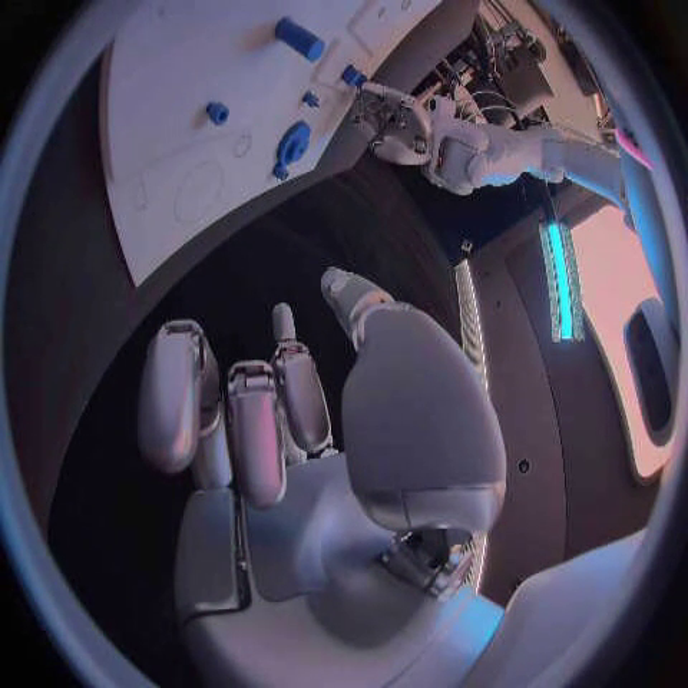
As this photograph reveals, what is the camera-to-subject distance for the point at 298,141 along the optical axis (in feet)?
0.687
